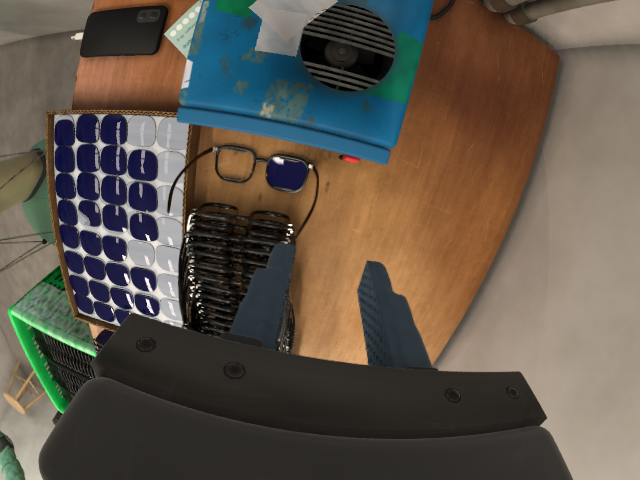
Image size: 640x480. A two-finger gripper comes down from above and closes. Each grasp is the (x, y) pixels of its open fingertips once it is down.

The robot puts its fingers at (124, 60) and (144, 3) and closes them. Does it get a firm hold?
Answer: Yes

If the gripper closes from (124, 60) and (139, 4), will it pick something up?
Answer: Yes

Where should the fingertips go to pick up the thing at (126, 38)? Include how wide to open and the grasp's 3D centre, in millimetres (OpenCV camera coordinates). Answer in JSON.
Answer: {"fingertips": [[110, 61], [122, 6]], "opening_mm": 90, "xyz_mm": [-298, -303, 277]}

